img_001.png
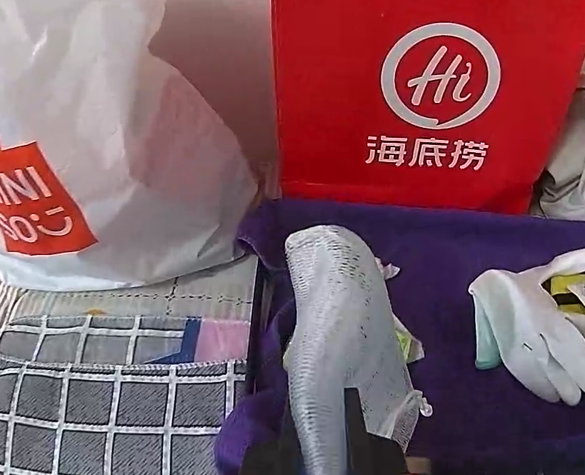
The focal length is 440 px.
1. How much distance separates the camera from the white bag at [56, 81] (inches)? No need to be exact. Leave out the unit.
8
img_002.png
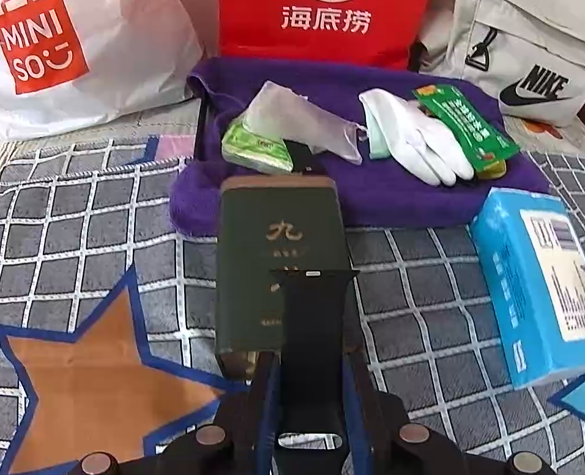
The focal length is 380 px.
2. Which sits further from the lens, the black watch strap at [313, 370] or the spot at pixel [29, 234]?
spot at pixel [29, 234]
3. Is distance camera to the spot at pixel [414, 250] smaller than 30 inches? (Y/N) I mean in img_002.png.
Y
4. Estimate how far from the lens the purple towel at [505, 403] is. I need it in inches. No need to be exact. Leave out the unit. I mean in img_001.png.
11
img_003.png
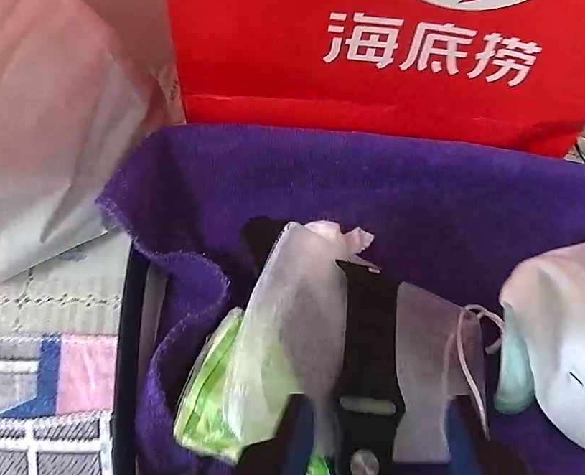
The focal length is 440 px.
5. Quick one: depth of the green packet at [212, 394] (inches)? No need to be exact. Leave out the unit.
6
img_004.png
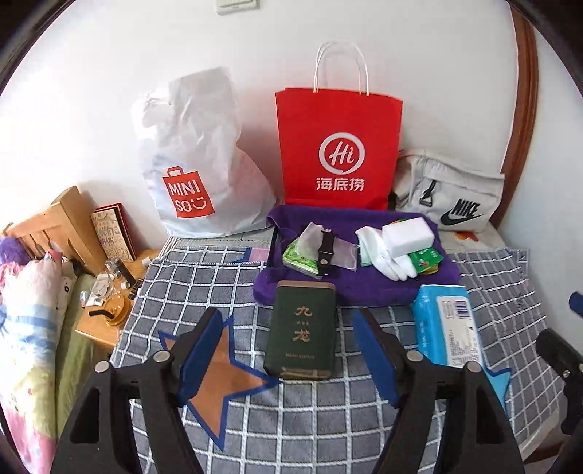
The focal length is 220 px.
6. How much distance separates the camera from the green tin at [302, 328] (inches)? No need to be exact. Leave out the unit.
10
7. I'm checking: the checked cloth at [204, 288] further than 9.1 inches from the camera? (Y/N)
Y
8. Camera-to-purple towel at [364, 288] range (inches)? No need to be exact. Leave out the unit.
14
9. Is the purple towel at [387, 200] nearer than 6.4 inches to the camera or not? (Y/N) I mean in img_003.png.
N
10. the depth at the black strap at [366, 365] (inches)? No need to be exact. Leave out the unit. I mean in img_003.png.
6
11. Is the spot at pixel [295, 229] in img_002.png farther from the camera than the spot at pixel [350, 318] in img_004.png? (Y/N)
N
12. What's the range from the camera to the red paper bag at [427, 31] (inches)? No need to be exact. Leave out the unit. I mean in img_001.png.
10
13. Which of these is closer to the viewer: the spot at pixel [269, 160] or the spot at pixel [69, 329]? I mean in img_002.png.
spot at pixel [69, 329]
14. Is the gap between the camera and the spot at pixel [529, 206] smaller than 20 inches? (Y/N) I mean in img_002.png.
Y
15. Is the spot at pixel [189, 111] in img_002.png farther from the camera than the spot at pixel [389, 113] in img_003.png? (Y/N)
Y
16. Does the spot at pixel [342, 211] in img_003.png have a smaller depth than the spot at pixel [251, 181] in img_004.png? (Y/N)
Y
